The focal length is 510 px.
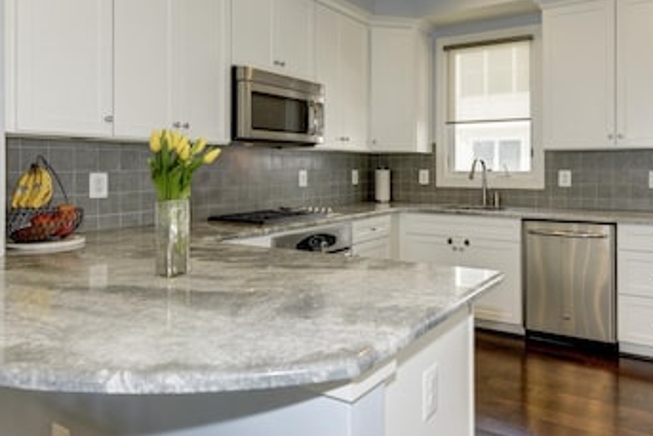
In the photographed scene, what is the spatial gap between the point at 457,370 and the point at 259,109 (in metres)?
1.98

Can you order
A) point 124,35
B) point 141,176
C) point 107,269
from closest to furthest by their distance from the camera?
point 107,269 < point 124,35 < point 141,176

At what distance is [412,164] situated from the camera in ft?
14.7

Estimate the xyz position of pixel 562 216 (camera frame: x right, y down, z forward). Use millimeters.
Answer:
(1579, -16, 3228)

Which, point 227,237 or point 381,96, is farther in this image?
point 381,96

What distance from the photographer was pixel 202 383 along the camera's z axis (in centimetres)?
78

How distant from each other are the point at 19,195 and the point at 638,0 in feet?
11.9

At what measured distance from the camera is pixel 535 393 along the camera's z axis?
269 centimetres

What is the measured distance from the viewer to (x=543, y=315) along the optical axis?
11.1 ft

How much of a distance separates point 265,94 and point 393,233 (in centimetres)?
152

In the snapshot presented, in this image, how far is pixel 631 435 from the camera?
223 centimetres

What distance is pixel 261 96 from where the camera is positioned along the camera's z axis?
2.95 m

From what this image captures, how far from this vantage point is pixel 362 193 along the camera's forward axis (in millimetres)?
4624

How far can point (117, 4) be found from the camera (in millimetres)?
2270

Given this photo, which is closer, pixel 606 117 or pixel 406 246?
pixel 606 117

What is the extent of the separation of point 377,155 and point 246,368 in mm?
3999

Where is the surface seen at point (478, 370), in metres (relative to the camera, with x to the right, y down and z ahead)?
(0.92, 0.89, 3.04)

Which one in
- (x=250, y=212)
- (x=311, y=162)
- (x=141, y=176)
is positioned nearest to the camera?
(x=141, y=176)

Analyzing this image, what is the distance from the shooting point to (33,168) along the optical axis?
225cm

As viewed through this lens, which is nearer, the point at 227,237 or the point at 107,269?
the point at 107,269

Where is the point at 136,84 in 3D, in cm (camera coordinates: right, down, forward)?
(-85, -62, 239)

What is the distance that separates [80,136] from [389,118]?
2.45 meters

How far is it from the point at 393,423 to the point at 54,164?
1999 mm
